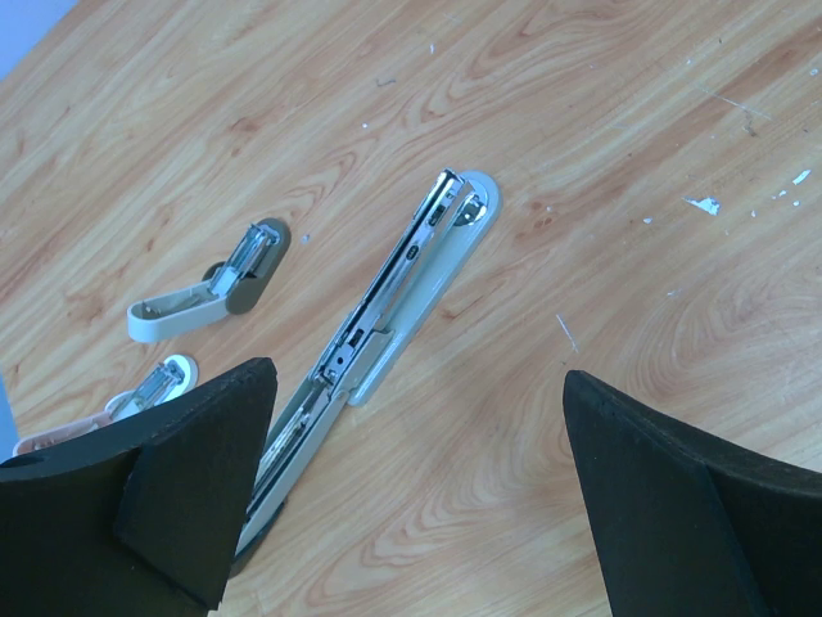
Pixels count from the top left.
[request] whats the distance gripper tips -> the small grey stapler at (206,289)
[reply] From the fingertips, the distance to the small grey stapler at (206,289) comes to 21.5 centimetres.
